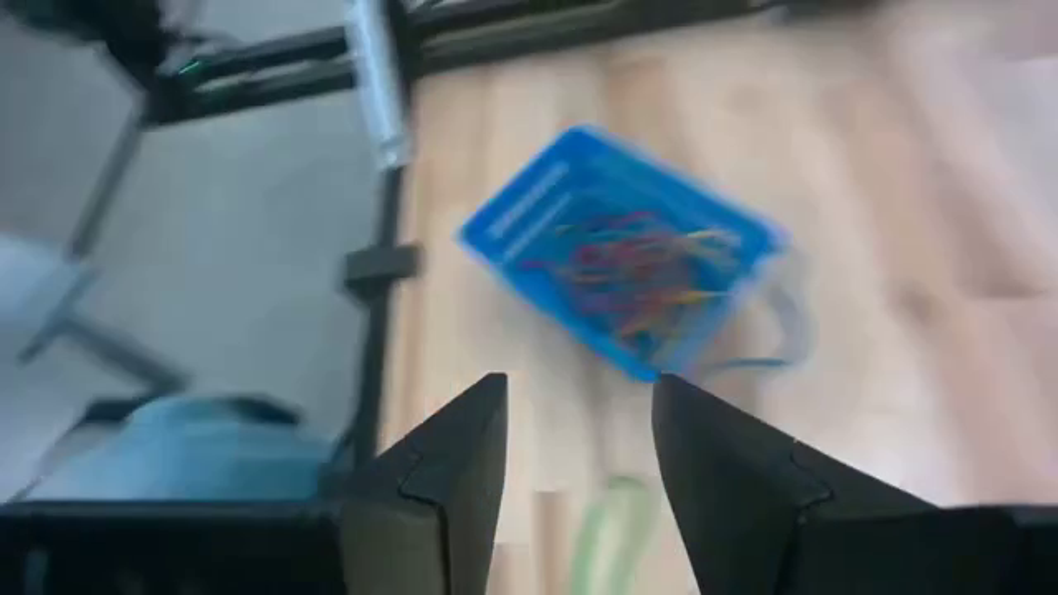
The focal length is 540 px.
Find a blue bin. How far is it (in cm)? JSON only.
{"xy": [592, 197], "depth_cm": 38.3}
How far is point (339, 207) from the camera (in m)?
1.552
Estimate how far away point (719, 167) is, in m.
0.389
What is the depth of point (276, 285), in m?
1.461
